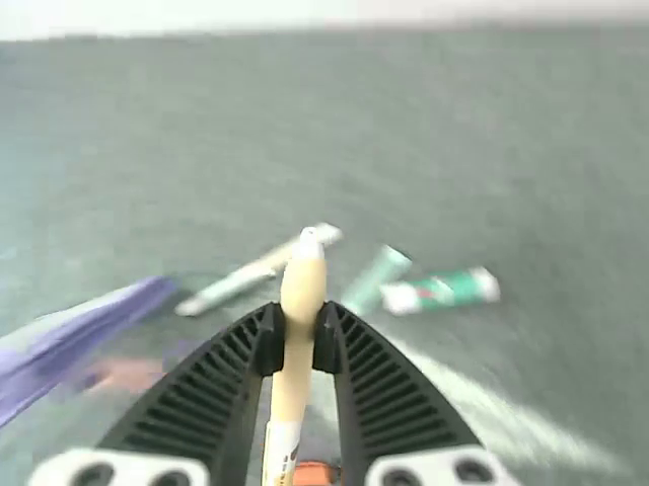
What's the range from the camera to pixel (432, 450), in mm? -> 82 mm
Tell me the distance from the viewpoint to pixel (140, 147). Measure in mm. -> 429 mm
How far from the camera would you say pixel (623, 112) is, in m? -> 0.395 m
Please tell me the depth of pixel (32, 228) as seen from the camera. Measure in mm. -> 409 mm
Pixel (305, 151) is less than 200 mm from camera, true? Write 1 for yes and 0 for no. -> 0
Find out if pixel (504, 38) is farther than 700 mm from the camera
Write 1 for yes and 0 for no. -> 0
